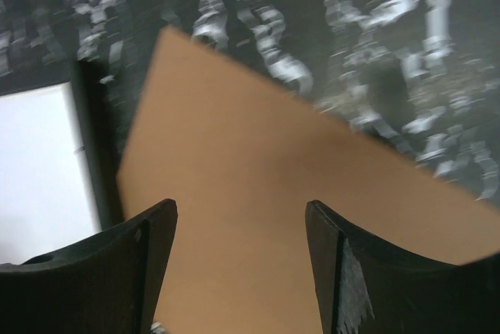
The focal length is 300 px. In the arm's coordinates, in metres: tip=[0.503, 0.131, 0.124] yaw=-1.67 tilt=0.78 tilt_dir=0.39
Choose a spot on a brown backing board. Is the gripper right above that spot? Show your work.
Brown backing board: at (235, 151)
Going straight down, the gripper lands at: (297, 167)
Gap right in the image ≈ -0.056 m
Gap up in the image ≈ 0.010 m
Image right, in the arm's axes = (cos(yaw), sin(yaw)) = (cos(-1.67), sin(-1.67)) = (-0.099, -0.995)
Image up, in the arm's axes = (-sin(yaw), cos(yaw)) = (0.995, -0.099)
Move = gap right * image right + gap up * image up = -0.056 * (-0.099, -0.995) + 0.010 * (0.995, -0.099) = (0.015, 0.055) m
Target = tip + move = (0.503, 0.131) + (0.015, 0.055) = (0.518, 0.186) m
Distance to move = sqrt(0.015^2 + 0.055^2) = 0.057 m
Lined up (within 0.02 m)? 0.057 >= 0.02, so no
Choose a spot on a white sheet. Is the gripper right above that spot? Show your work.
White sheet: at (28, 210)
Going straight down, the gripper lands at: (297, 167)
Gap right in the image ≈ -0.346 m
Gap up in the image ≈ -0.080 m
Image right, in the arm's axes = (cos(yaw), sin(yaw)) = (cos(-1.67), sin(-1.67)) = (-0.099, -0.995)
Image up, in the arm's axes = (-sin(yaw), cos(yaw)) = (0.995, -0.099)
Move = gap right * image right + gap up * image up = -0.346 * (-0.099, -0.995) + (-0.080) * (0.995, -0.099) = (-0.045, 0.352) m
Target = tip + move = (0.503, 0.131) + (-0.045, 0.352) = (0.458, 0.483) m
Distance to move = sqrt((-0.045)^2 + 0.352^2) = 0.355 m
Lined up (within 0.02 m)? 0.355 >= 0.02, so no
